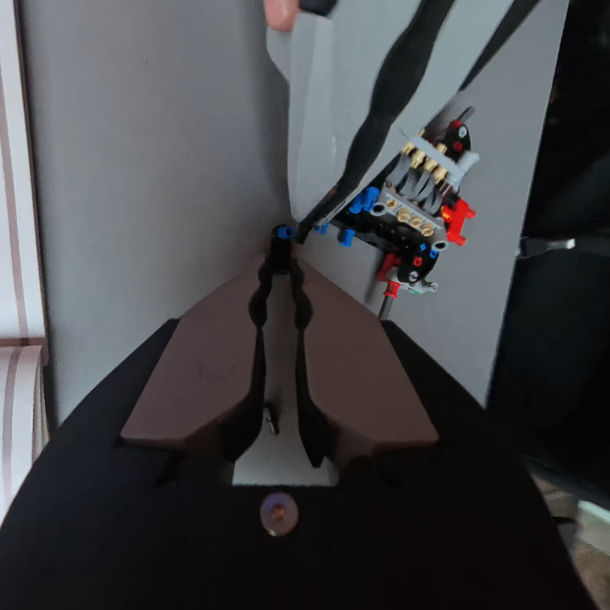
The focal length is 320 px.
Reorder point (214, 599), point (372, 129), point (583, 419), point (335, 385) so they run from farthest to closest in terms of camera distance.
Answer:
point (583, 419) > point (372, 129) > point (335, 385) > point (214, 599)

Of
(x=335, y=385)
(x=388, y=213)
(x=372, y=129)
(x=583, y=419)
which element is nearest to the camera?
(x=335, y=385)

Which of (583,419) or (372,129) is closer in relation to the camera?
(372,129)

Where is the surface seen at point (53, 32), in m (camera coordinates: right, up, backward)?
(-0.088, 0.095, -0.100)

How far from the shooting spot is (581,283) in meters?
0.275

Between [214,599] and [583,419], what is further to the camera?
[583,419]

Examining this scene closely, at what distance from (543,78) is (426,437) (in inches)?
11.68

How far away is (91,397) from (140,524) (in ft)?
0.112

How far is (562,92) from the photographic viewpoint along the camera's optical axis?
1.122ft

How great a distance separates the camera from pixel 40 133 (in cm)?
10.2

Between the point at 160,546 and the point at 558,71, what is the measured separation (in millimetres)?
504

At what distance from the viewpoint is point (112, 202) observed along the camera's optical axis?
0.382 ft

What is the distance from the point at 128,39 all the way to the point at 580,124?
37.7 cm

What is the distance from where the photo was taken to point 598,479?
0.283 meters

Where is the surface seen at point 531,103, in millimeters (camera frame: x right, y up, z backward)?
(161, 146, -237)

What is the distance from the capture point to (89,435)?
0.063m

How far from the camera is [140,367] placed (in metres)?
0.078

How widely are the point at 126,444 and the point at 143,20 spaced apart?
14.8 centimetres

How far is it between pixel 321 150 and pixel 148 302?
0.089m

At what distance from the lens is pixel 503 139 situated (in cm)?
22.8

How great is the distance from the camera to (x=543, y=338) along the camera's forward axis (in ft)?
0.980

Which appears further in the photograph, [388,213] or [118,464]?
[388,213]

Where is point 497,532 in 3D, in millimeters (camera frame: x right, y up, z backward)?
(30, -36, -56)
